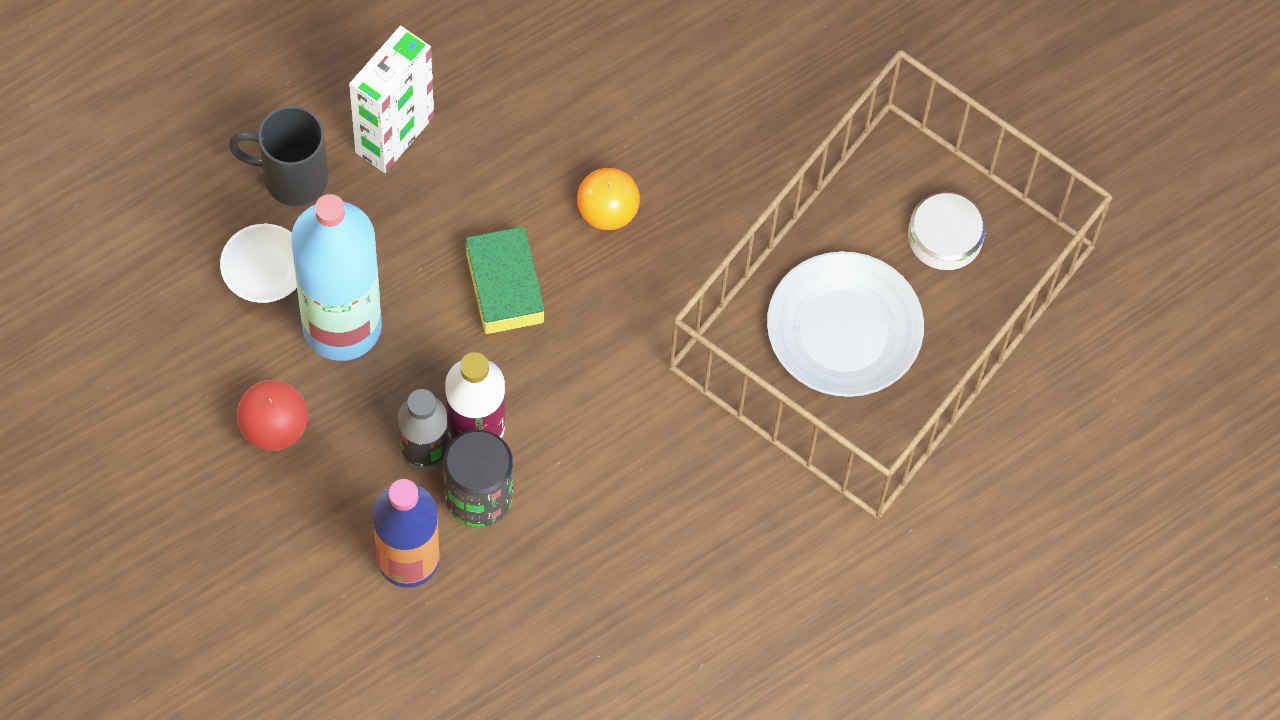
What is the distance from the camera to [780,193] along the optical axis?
4072 mm

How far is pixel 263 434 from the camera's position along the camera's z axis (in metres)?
4.03

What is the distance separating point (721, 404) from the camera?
411.7cm

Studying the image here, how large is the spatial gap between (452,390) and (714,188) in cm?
43.9

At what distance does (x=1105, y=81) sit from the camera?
14.084 feet

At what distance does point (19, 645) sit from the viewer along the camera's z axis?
399.4cm

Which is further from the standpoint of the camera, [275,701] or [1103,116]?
[1103,116]

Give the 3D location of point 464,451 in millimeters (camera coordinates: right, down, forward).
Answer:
(-187, 97, 3977)

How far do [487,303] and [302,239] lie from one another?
0.950ft

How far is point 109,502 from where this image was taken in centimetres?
405.9

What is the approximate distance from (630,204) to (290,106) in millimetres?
392

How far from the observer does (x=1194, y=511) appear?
409.6 cm

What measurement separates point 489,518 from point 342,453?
0.18m

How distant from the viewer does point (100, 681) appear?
3.98m

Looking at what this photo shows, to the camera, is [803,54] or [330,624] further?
[803,54]

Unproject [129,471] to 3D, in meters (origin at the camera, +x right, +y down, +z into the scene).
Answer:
(-0.557, 0.122, 4.073)

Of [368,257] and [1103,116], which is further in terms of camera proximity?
[1103,116]
